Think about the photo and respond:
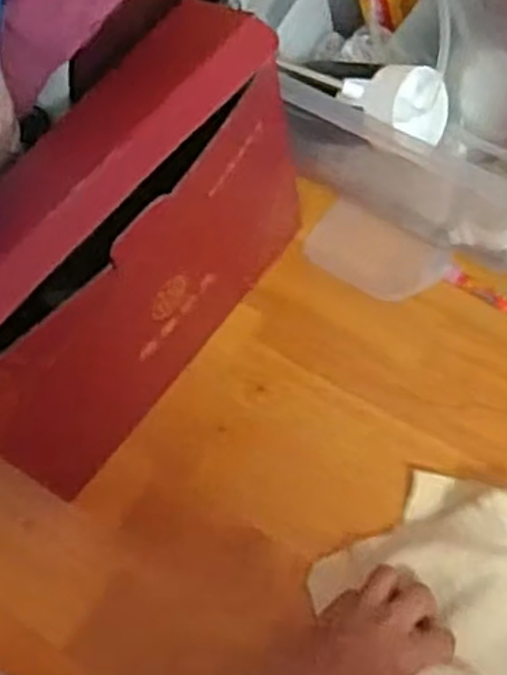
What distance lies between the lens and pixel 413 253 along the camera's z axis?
0.74 m

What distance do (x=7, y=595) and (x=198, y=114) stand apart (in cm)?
40.2

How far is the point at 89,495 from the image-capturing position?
72.0 cm

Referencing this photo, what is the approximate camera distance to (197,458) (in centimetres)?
71.4

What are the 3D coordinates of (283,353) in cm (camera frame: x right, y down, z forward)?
(2.7, 1.3, 73.4)

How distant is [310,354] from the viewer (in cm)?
73.0

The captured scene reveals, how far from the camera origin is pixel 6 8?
535 mm

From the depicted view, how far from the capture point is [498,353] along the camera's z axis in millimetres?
695

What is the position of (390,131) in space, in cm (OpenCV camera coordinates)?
(10.2, -15.1, 64.5)

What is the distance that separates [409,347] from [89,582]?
311mm

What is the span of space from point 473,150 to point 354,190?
0.12m

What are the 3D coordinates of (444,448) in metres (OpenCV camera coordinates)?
(0.151, 0.088, 0.681)

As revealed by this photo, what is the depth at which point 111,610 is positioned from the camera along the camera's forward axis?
0.68m

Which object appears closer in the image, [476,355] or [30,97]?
[30,97]

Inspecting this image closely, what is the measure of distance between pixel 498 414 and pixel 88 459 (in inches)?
12.60

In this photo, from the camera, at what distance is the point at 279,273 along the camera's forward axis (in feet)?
2.52

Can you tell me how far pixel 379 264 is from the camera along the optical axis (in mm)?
748

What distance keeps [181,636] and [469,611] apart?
21.5cm

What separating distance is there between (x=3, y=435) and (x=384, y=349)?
0.975 feet
